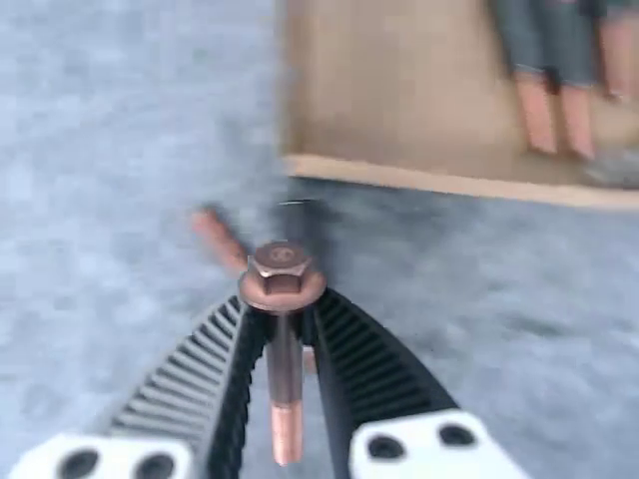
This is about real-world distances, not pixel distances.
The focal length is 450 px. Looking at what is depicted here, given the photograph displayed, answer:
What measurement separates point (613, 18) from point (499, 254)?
3.68 inches

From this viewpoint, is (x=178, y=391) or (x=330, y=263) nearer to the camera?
(x=178, y=391)

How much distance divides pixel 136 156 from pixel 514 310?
16.2cm

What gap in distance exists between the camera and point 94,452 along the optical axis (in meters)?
0.072

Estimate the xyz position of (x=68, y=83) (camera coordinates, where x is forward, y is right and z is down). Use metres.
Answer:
(0.161, -0.086, -0.055)

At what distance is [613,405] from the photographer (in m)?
0.202

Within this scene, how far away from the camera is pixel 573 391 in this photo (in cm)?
19.9

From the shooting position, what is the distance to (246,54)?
168 mm

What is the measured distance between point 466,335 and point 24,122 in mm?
187

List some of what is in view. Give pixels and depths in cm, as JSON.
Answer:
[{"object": "blurred copper rod", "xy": [218, 239], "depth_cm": 17.0}, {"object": "copper bolt", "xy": [282, 282], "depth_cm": 11.1}]

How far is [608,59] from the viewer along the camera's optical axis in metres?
0.165

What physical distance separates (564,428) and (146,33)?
0.774 feet

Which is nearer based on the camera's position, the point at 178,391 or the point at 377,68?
the point at 178,391

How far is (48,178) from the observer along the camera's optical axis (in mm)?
162

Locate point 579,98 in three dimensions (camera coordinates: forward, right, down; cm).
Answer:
(16.9, 10.0, -5.2)

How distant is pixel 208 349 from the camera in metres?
0.098

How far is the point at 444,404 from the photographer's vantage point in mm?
83
